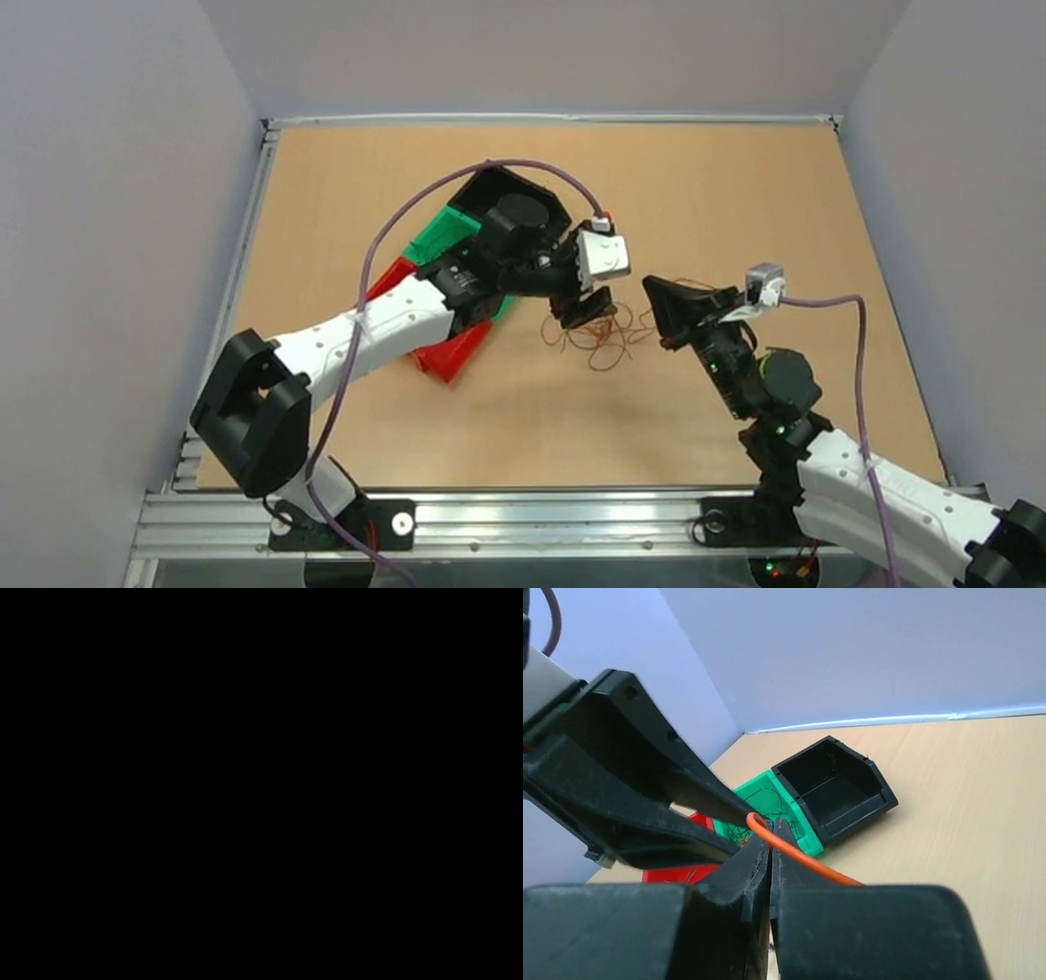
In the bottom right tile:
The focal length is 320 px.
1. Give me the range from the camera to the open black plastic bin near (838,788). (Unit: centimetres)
That's 56.0 cm.
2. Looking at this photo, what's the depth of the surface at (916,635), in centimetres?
Depth: 55.5 cm.
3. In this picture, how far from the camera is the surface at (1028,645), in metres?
Maybe 0.478 m.
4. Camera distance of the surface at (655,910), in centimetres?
Around 3.2 cm.
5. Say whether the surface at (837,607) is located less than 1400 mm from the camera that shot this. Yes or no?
Yes.
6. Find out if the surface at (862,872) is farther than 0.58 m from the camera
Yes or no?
No.
